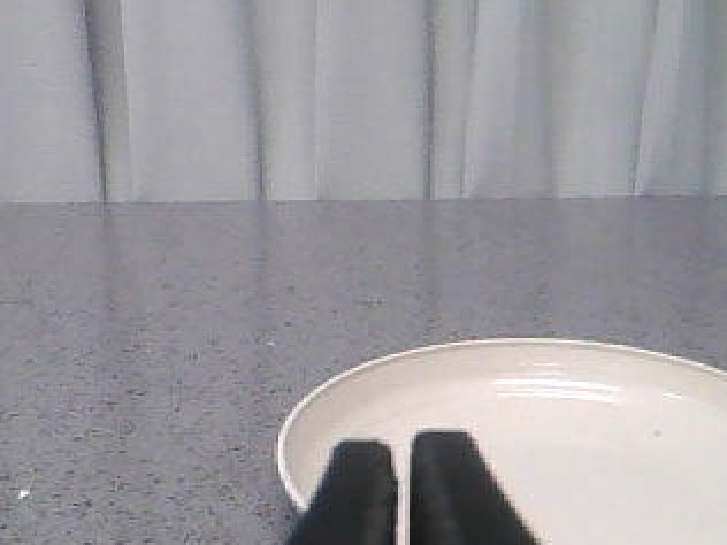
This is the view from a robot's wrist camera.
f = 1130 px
Depth estimate for pixel (x=10, y=109), please. [cm] A rough figure will do. Write numbers in words.
Eighty-five centimetres.
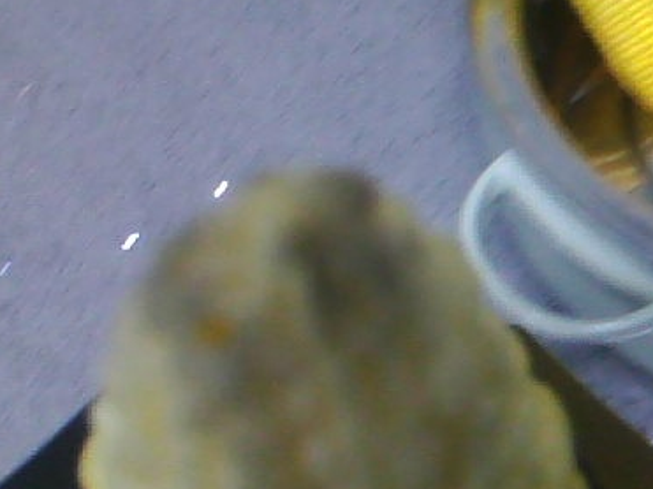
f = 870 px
Depth estimate for pixel (x=426, y=410), please. [cm] A rough figure will do. Write numbers in words.
Seven centimetres.
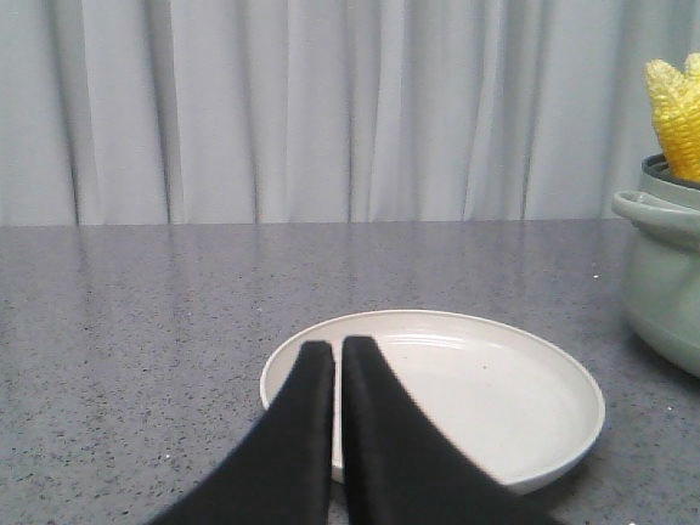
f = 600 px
Depth estimate for pixel (x=210, y=496), please. [cm] A rough figure will do. Write numbers in words.
Seven centimetres.
